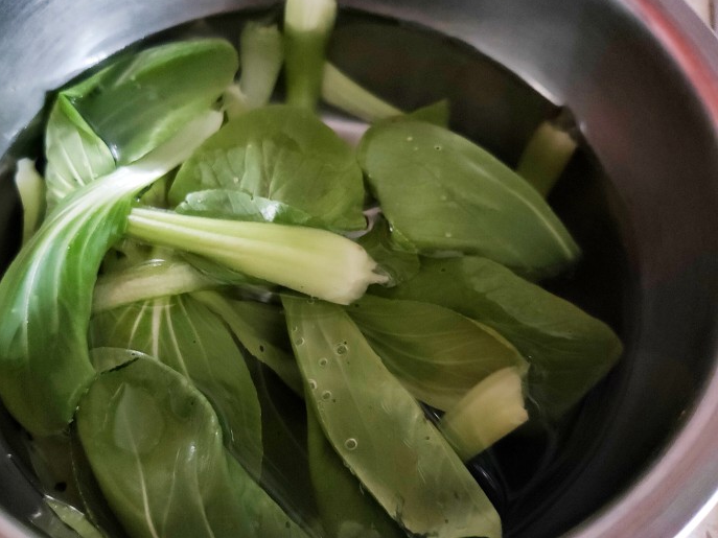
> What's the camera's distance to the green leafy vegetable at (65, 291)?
0.366 m
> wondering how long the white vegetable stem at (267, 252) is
0.093 m
